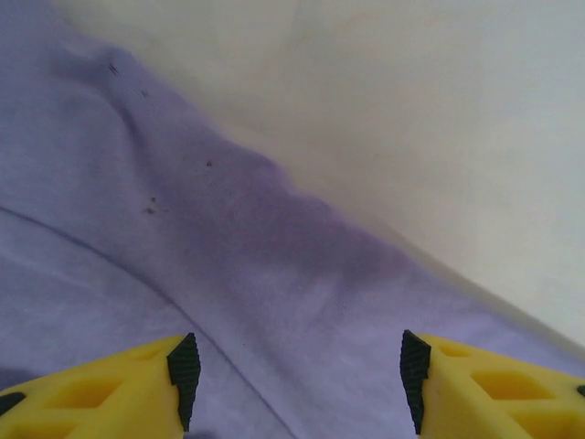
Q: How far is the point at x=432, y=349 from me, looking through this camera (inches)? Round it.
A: 3 inches, roughly.
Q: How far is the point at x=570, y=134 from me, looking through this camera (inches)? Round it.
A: 5 inches, roughly.
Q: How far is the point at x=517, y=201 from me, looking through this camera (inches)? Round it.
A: 5 inches, roughly.
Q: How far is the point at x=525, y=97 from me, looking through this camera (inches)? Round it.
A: 5 inches, roughly.
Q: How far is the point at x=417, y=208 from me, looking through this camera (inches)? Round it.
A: 5 inches, roughly.
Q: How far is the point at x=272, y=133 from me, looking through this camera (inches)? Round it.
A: 5 inches, roughly.
